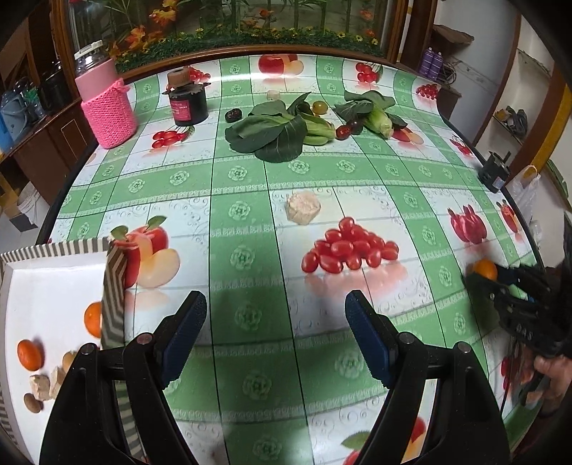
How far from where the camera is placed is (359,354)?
0.453ft

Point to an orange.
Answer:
(485, 268)

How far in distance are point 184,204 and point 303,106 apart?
19.8cm

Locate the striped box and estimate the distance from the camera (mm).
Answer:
[114, 286], 135 mm

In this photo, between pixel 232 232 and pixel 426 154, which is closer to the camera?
pixel 232 232

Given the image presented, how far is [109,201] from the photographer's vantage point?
208 mm

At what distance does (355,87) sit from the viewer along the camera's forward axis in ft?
1.24

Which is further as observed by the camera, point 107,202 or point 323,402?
point 107,202

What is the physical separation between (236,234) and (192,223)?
0.04 metres

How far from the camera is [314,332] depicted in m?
0.15

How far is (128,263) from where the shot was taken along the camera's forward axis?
0.17 m

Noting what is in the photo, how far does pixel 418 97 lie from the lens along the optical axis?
0.39m

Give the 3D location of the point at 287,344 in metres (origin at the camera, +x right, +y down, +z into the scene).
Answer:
(0.008, 0.078, 0.143)

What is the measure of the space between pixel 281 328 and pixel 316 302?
33 mm

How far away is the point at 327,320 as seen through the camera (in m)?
0.15

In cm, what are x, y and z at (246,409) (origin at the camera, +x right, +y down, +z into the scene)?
(-2.0, 11.9, 11.5)

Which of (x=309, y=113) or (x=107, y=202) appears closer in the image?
(x=107, y=202)

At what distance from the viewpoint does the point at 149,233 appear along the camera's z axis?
187 millimetres
